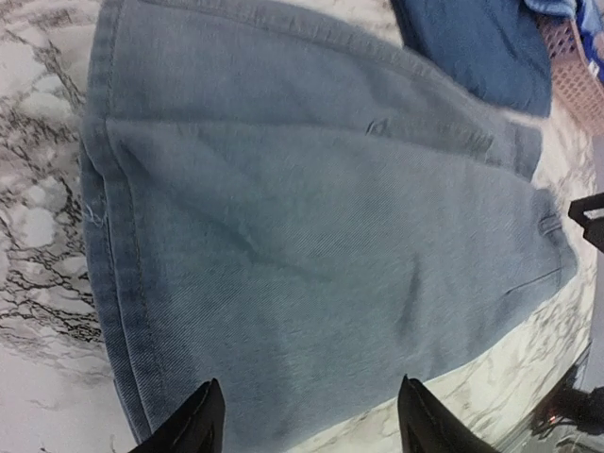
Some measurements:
Would it be wrong to say the part of the blue garment @ 485,42 is in the left half of the picture?
=> Yes.
If a grasp were aimed at the exact centre of this view, on which side of the blue garment @ 485,42 would the gripper close, right or left?
=> Left.
